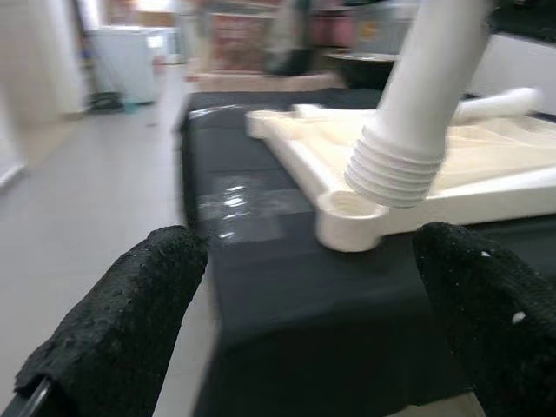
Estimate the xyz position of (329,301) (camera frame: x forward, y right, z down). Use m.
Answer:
(0.264, 0.037, 0.069)

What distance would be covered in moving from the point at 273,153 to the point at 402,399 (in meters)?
0.365

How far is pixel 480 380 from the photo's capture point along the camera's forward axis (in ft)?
0.231

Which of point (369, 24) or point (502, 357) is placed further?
point (369, 24)

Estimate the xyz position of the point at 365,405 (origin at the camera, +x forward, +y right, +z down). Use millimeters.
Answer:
(281, 68, 157)

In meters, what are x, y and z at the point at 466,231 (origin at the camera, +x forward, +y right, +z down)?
(0.084, 0.045, 0.005)

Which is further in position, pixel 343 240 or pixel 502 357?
pixel 343 240

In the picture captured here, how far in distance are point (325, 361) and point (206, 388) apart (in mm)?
85

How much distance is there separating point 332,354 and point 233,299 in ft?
0.270

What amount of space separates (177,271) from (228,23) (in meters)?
1.345

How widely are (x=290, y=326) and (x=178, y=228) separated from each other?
17.0cm

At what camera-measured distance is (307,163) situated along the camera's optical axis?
0.433 metres

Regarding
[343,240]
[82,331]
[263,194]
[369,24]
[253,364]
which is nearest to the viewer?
[82,331]

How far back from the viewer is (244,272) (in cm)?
29.3

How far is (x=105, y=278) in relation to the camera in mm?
71

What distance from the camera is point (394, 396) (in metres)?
0.286

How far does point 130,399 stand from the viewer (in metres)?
0.062

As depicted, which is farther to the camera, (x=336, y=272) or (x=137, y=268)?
(x=336, y=272)

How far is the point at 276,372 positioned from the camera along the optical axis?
24.6 centimetres

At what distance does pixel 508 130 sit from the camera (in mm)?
644

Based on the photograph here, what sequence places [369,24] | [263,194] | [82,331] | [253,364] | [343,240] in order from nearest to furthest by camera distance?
[82,331] < [253,364] < [343,240] < [263,194] < [369,24]

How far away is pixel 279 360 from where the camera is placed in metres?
0.243
